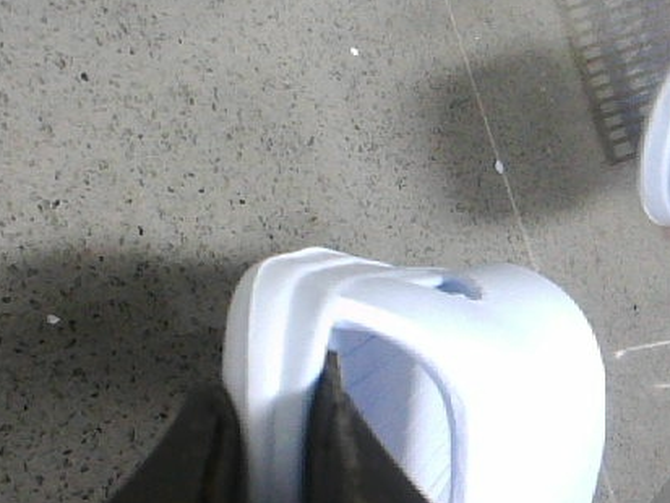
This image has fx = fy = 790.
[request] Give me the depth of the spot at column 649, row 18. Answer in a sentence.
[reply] Along the camera's viewing axis, the spot at column 649, row 18 is 72.5 cm out.
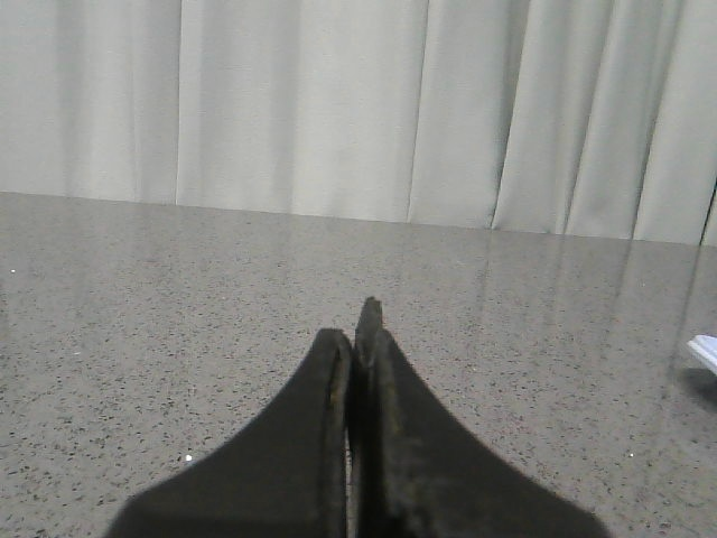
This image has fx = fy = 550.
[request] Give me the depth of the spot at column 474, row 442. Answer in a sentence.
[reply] Along the camera's viewing axis, the spot at column 474, row 442 is 7.7 cm out.
